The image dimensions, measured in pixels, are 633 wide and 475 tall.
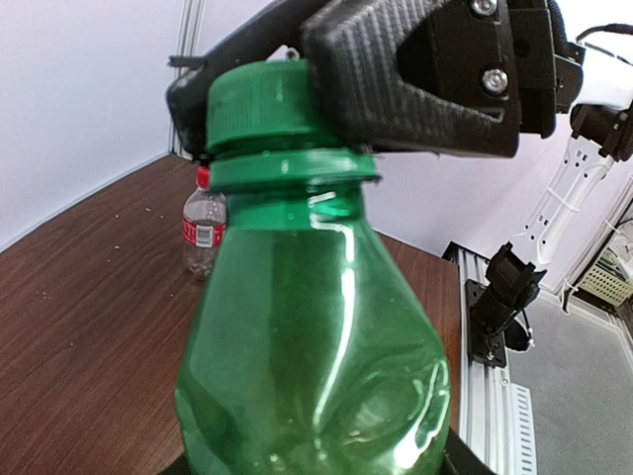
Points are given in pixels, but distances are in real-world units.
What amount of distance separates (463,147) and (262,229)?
0.151ft

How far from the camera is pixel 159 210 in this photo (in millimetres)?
541

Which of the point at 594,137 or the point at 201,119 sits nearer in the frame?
the point at 201,119

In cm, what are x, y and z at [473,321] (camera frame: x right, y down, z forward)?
(24.6, 12.1, 50.6)

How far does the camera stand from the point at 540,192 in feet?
1.911

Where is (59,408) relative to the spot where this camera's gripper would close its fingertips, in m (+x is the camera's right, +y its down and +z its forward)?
(-0.273, 0.112, 0.146)

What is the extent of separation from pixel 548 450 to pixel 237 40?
1.772ft

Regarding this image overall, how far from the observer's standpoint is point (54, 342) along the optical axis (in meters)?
0.291

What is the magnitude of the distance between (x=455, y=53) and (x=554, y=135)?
24.83 inches

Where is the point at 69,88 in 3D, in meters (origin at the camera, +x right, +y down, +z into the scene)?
(-0.430, -0.268, 0.402)

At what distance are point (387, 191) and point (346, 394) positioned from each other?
65.5 cm

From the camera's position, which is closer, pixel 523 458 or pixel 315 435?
pixel 315 435

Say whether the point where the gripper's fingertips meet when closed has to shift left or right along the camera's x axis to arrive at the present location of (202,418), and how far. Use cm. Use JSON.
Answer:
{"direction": "left", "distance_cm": 2.2}

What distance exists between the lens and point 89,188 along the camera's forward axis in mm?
536

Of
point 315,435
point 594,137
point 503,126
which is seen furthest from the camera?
point 594,137

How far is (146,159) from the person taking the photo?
682 millimetres

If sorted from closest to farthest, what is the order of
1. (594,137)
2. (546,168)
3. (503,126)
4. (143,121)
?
(503,126) < (594,137) < (546,168) < (143,121)

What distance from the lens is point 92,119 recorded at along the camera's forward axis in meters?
0.480

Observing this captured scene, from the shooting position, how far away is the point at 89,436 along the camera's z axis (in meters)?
0.232

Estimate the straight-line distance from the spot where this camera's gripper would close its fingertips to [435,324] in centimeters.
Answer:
44.4

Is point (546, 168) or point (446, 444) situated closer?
point (446, 444)

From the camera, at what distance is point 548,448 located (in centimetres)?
33.4

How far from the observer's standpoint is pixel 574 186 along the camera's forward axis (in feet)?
1.128

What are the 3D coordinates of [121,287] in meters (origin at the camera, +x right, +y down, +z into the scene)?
(-0.273, 0.053, 0.387)

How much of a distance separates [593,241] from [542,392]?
0.376m

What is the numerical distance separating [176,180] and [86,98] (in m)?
0.253

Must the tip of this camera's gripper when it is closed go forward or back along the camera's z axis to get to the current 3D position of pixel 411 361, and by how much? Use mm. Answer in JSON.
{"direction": "back", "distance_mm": 36}
